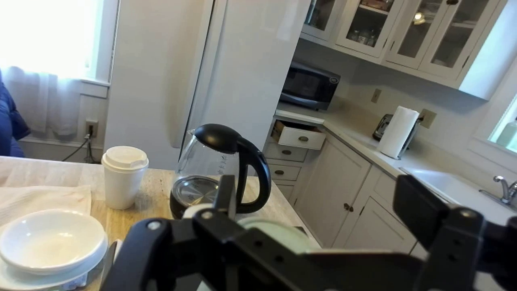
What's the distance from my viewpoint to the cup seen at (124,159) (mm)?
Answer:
610 mm
